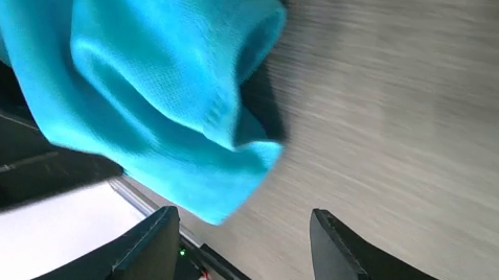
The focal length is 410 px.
Q1. I'd like the distance from the camera to the turquoise cloth near [134, 19].
A1. around 0.155 m

Q2. The turquoise cloth near [134, 19] right of the gripper?
A2. no

